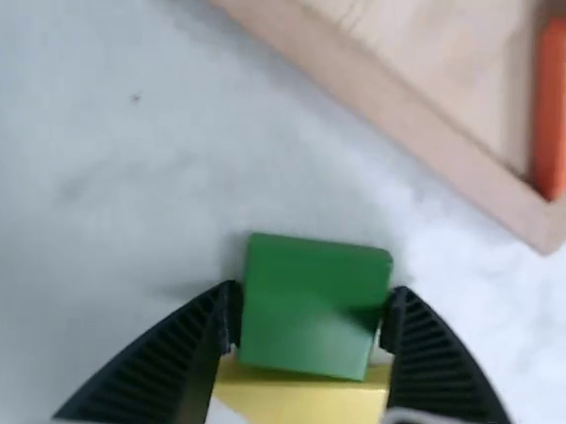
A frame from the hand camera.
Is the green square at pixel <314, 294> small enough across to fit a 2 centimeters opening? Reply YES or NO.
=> NO
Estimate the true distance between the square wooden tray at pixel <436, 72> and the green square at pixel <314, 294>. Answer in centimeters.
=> about 5.7 centimeters
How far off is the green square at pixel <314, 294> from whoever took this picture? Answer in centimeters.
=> about 11.1 centimeters
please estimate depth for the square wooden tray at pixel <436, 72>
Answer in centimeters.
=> about 9.5 centimeters
